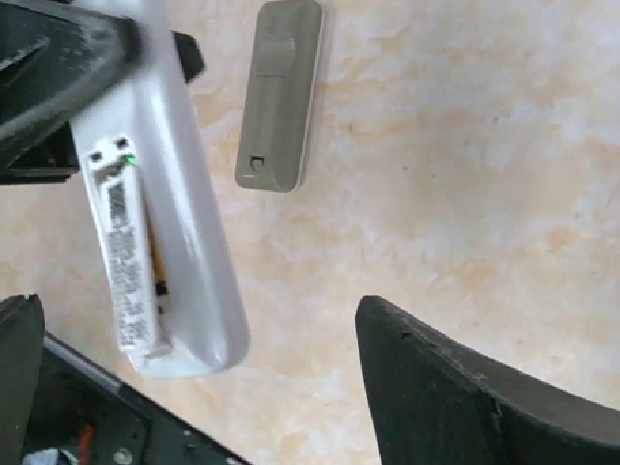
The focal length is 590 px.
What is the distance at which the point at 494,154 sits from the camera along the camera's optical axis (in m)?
0.352

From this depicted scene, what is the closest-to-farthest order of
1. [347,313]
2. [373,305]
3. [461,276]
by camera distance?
[373,305]
[461,276]
[347,313]

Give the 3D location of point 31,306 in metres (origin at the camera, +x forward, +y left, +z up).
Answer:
(0.130, 0.065, -0.017)

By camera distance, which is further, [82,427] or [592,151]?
[82,427]

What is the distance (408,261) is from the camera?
1.226 ft

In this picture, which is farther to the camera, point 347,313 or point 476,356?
point 347,313

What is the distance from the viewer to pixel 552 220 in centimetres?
33.6

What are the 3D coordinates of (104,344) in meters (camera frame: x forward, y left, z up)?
(0.505, 0.184, -0.100)

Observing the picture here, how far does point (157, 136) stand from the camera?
0.173 m

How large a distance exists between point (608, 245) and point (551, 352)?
62 millimetres

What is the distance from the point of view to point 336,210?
39.8cm

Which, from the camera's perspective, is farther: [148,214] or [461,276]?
[461,276]

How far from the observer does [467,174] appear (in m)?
0.359

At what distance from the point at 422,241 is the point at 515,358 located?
0.082m

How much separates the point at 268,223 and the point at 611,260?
20.7cm

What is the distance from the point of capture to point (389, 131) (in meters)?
0.383

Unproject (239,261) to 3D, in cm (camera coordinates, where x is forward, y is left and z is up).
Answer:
(43.6, 5.3, -2.2)

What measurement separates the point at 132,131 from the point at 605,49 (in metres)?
0.263

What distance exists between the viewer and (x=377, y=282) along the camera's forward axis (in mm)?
383

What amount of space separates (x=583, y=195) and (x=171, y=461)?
0.344 m

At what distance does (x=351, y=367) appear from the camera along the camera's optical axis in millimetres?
388

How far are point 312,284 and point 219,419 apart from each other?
5.10 inches

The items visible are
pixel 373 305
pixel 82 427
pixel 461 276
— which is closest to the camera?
pixel 373 305
